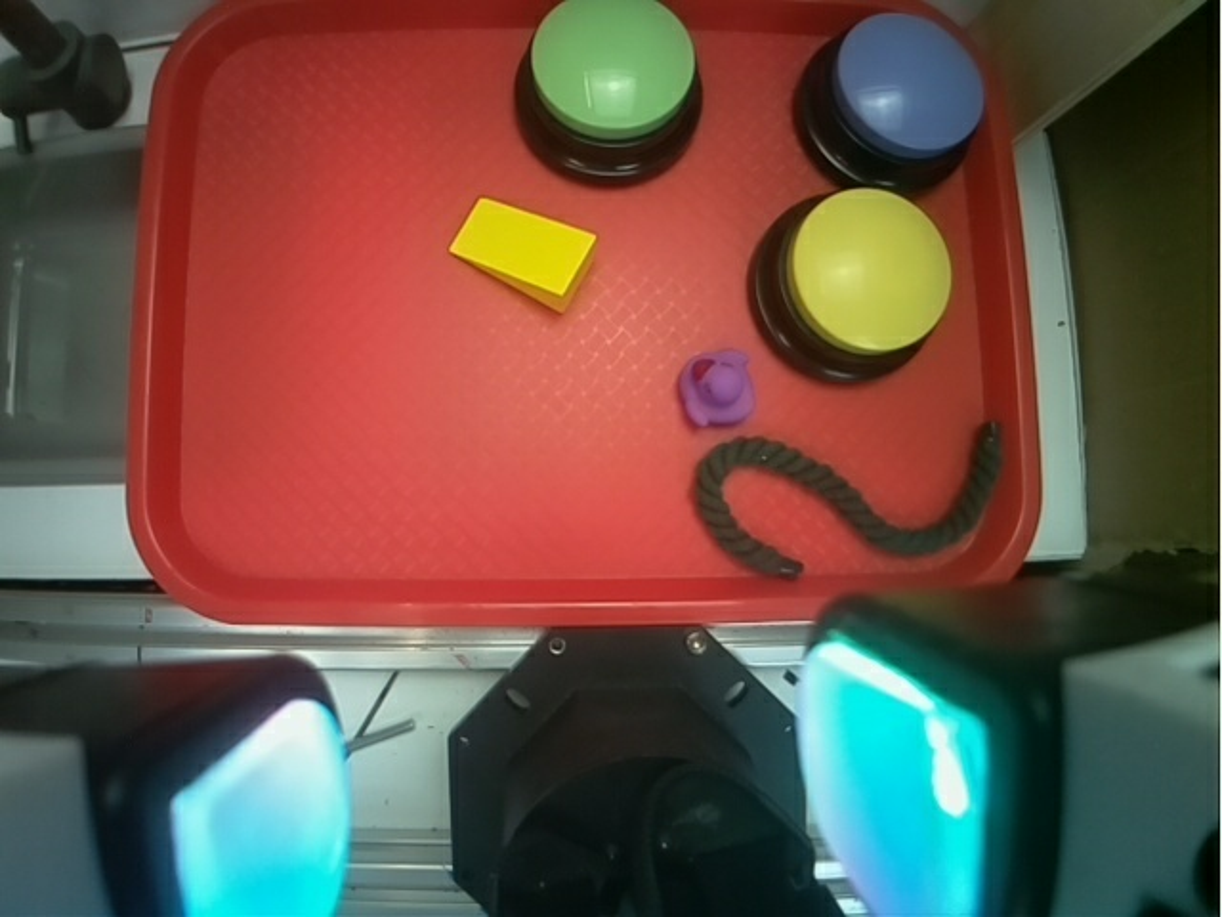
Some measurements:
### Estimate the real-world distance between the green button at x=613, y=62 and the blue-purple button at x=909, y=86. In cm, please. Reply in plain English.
~12.6 cm

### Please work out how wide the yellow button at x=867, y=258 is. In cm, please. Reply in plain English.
Approximately 6.6 cm.

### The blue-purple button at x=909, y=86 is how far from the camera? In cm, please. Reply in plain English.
That's 25.4 cm.

